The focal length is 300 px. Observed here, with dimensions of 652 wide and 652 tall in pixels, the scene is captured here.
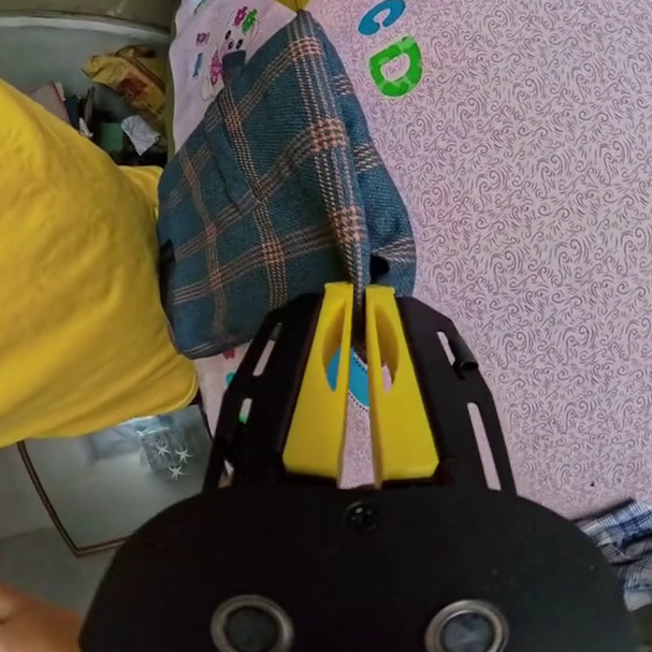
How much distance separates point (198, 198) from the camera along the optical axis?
29.4 cm

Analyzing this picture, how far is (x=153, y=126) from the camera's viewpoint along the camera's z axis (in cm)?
172.1

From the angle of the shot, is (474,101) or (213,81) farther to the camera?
(213,81)

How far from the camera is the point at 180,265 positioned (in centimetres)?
34.6

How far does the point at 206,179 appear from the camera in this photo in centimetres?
27.4

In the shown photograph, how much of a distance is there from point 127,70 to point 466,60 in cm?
220.9

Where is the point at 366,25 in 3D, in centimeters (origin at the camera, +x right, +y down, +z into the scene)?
(2.7, -24.0, 16.3)

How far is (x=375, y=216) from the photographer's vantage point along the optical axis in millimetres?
182

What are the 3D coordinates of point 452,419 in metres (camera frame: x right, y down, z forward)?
(0.031, 0.024, 0.069)

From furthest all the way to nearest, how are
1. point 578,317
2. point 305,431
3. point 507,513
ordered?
point 578,317 > point 305,431 > point 507,513

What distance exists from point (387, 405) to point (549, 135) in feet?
0.573

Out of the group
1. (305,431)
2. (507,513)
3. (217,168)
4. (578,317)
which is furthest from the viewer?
(217,168)

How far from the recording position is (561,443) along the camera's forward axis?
160mm

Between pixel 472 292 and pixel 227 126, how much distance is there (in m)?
0.247

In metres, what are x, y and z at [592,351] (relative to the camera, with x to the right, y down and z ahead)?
(0.158, 0.022, 0.137)

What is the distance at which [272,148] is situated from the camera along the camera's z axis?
7.69 inches

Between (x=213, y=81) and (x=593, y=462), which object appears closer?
(x=593, y=462)

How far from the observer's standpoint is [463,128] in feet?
0.494

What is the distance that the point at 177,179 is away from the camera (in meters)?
0.312

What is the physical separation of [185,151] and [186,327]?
202mm

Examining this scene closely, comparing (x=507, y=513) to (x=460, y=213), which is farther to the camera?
(x=460, y=213)

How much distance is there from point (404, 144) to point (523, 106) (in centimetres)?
8.6

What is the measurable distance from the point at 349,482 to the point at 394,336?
283 mm
